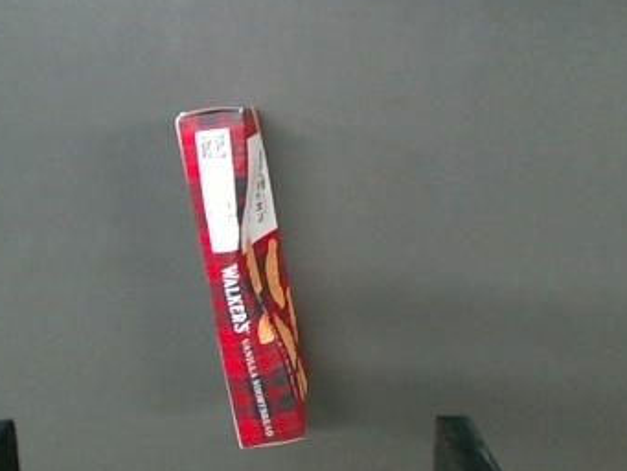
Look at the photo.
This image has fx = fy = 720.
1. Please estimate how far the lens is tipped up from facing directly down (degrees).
9°
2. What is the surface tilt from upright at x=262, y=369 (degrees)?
85°
